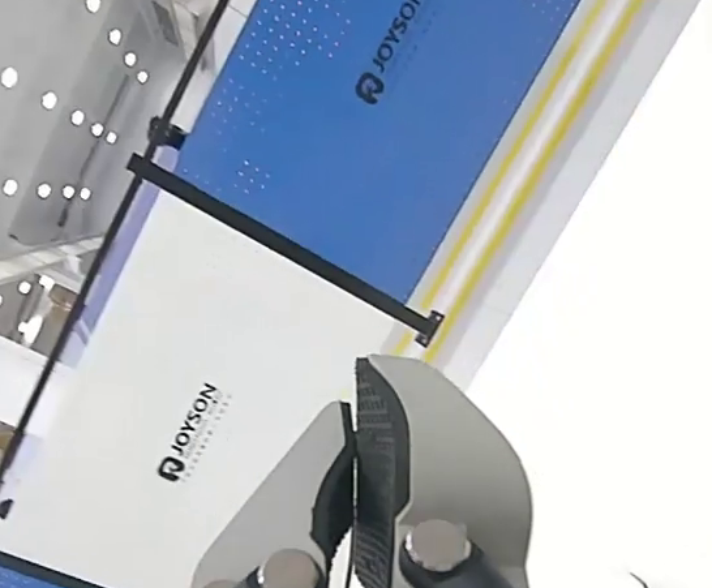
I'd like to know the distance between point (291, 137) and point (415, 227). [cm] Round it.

Looks like 50 centimetres.

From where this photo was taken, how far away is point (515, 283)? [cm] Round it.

About 189 centimetres.

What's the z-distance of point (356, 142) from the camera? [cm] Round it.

210 centimetres or so.

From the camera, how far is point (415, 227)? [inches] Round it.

The camera is 86 inches from point (415, 227).

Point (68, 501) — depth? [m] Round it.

It's roughly 1.88 metres from the lens.

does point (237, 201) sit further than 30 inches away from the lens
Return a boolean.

true

